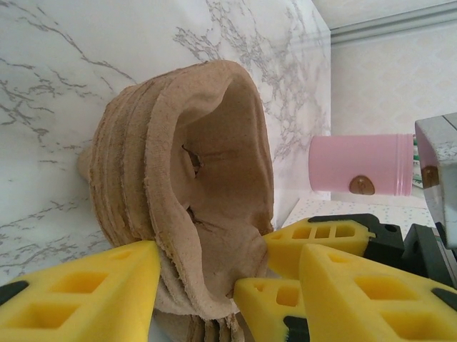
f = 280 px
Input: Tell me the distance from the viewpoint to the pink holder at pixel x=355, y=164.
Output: 456 mm
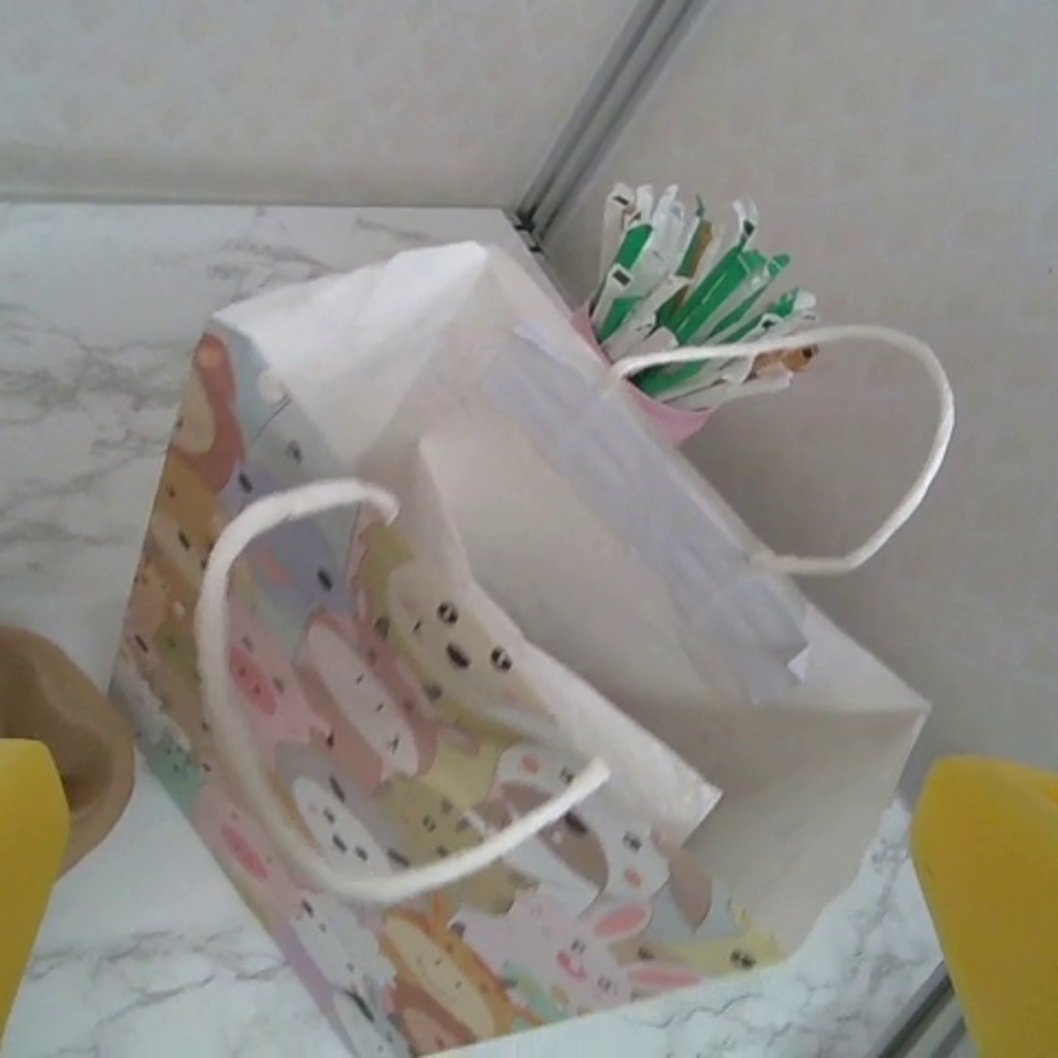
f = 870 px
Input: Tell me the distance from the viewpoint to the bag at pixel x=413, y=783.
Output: 248 mm
